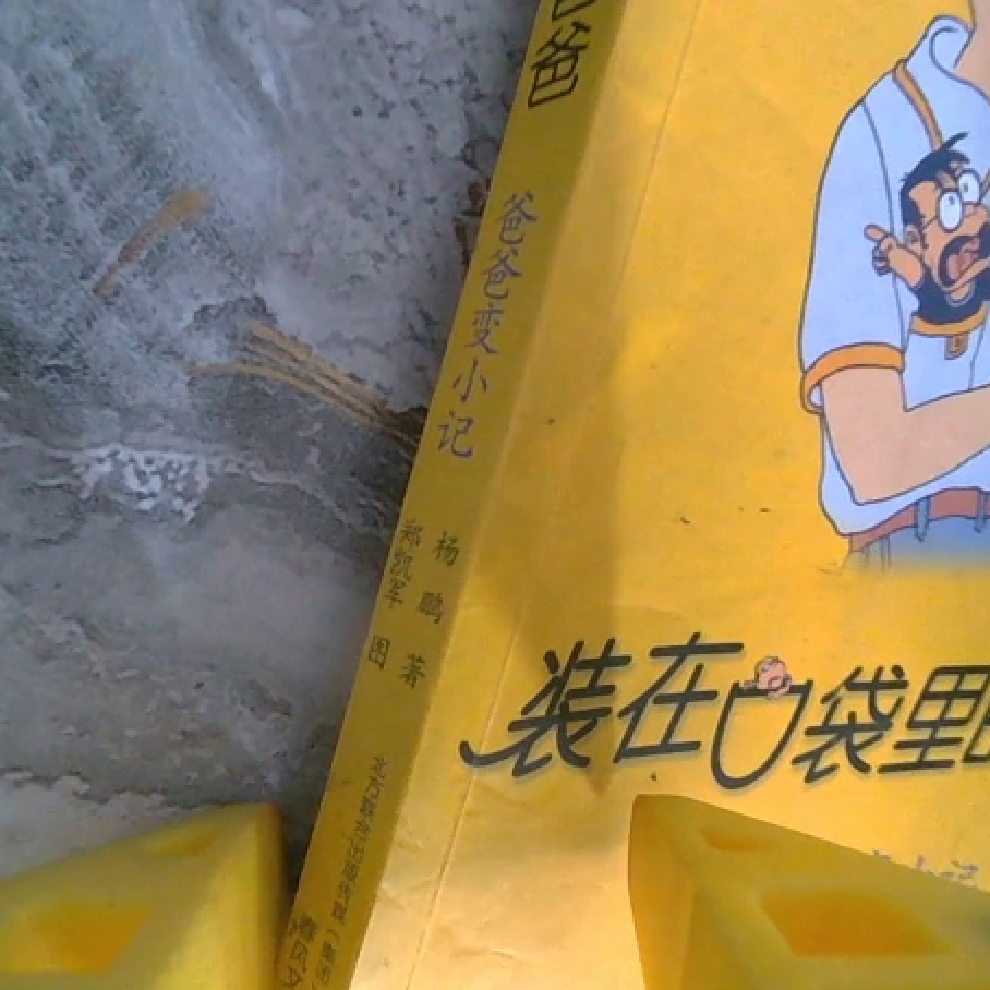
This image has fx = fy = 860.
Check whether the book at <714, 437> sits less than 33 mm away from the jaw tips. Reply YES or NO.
NO
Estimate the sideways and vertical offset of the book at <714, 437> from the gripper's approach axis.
27 mm to the right; 42 mm up
